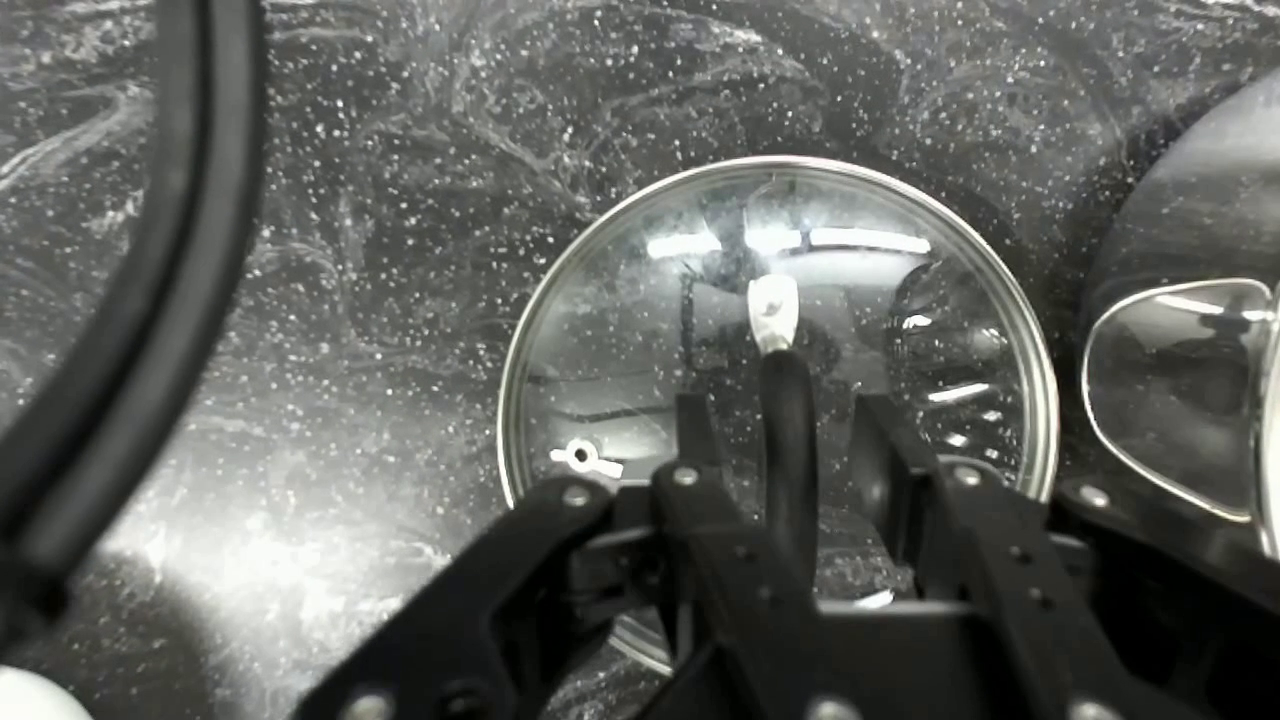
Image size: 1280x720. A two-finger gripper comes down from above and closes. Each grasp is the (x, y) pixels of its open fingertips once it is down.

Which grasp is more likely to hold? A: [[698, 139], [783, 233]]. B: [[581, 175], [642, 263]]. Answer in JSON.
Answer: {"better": "B", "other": "misses"}

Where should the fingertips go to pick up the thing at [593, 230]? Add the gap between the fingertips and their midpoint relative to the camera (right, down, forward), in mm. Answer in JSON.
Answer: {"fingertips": [[587, 184], [635, 256]], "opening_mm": 26, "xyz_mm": [-10, -44, 226]}

